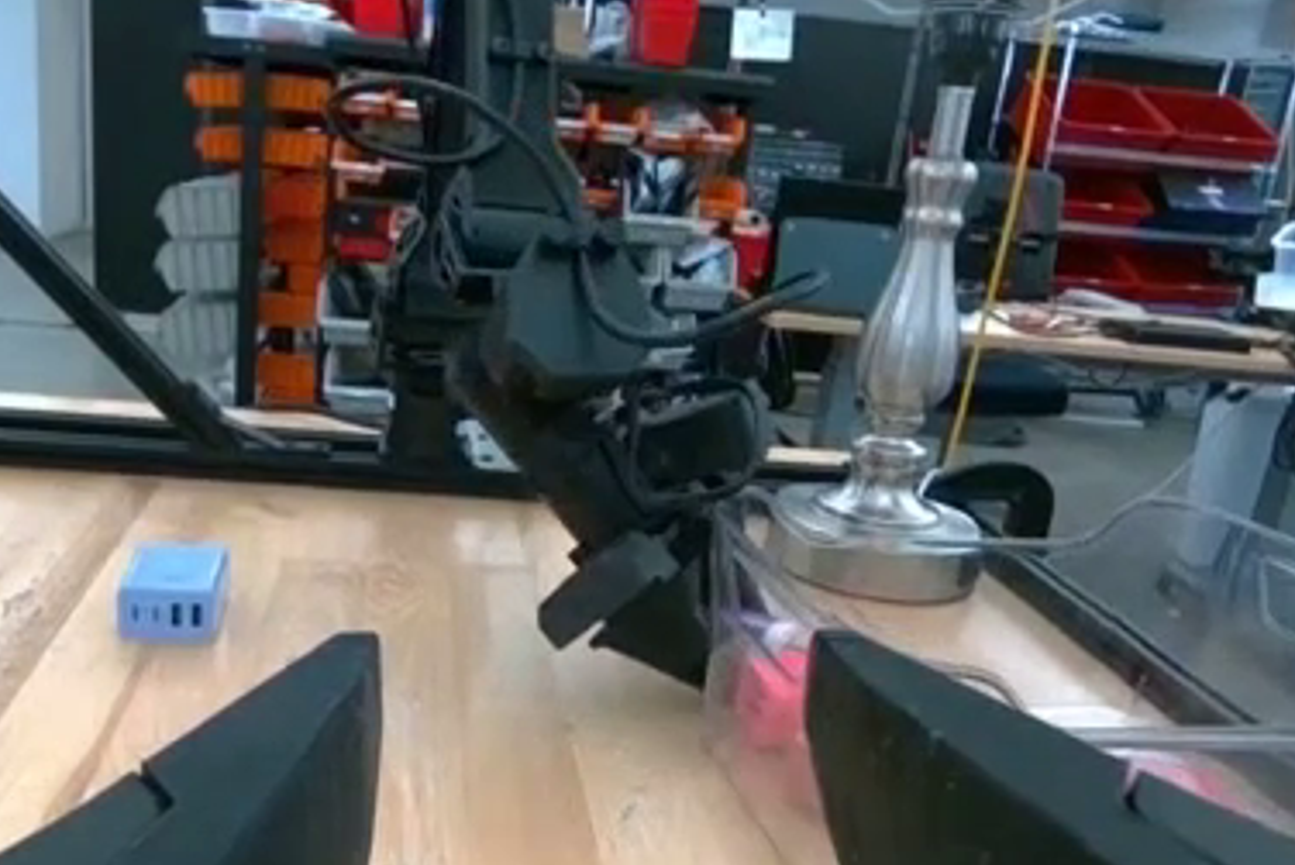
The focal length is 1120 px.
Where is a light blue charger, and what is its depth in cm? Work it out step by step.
Location: (177, 570)
Opposite edges: (118, 594), (225, 594)
Size in the image = 225 - 118 = 107 px
Physical size ≈ 4.8 cm
Distance = focal length * physical size / size in the image = 1120 * 4.8 / 107 = 50.2 cm
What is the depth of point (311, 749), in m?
0.079
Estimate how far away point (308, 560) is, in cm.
62.8
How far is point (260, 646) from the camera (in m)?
0.528
